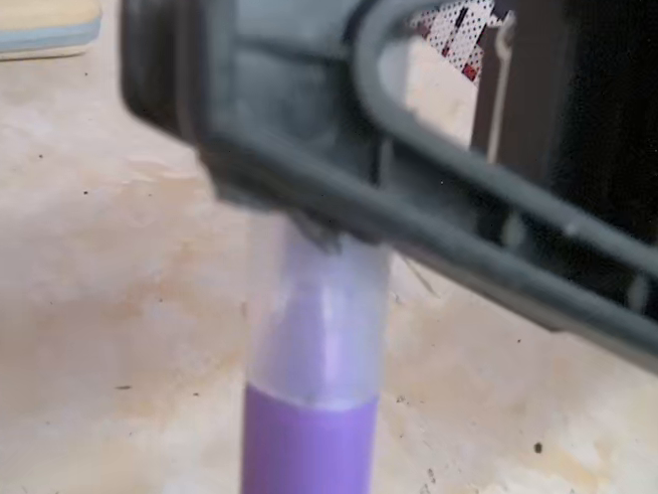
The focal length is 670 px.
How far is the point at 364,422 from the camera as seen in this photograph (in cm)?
6.8

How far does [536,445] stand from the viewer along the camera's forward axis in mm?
387

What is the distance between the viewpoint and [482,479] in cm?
35.6

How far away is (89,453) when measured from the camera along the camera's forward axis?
0.289m

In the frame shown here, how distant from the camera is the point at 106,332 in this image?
0.336 metres

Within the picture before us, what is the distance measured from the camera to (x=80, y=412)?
301mm

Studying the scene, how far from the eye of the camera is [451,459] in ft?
1.173

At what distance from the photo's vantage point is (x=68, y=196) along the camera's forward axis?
39.4 centimetres
